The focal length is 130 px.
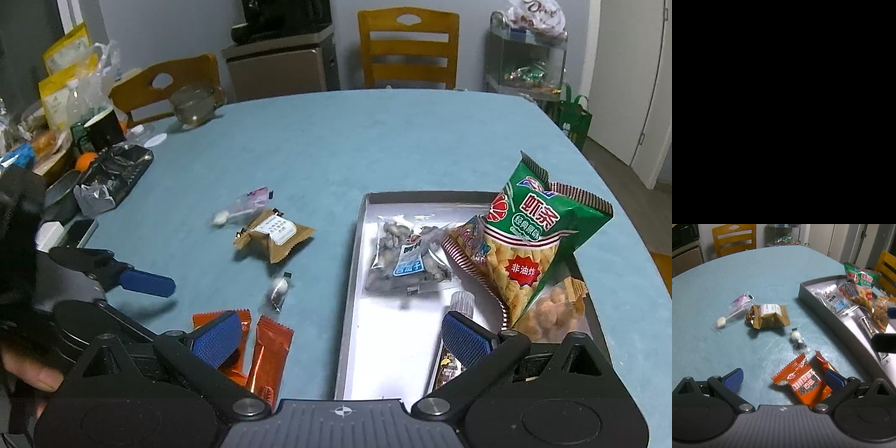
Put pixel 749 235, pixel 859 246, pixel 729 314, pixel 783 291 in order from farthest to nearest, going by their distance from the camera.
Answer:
pixel 859 246 → pixel 749 235 → pixel 783 291 → pixel 729 314

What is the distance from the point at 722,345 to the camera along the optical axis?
20.2cm

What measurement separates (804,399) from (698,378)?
16.4 centimetres

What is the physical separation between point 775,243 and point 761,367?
146.9cm

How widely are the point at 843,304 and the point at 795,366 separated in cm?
17.1

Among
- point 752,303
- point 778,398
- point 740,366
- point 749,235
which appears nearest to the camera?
point 778,398

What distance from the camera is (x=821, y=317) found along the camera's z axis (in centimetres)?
24.4

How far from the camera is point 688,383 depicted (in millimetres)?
71

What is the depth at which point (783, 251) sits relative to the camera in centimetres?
51.5

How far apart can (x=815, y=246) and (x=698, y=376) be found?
9.877ft

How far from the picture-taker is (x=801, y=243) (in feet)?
4.882

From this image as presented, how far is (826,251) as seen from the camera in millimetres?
2188

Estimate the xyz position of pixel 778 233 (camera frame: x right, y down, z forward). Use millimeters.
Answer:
(-58, -1184, 1119)

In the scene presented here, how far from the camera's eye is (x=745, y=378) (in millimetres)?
173

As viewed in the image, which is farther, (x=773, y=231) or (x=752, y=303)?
(x=773, y=231)

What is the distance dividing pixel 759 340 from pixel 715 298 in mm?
175

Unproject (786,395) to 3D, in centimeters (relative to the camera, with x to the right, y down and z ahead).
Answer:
(0.3, 8.2, 16.3)

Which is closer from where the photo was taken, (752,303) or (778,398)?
(778,398)

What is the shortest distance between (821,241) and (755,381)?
2.921 meters

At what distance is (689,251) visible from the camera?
0.615m

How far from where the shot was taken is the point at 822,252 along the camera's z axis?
2.262 m

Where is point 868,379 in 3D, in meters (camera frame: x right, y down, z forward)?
(0.146, 0.075, 0.176)
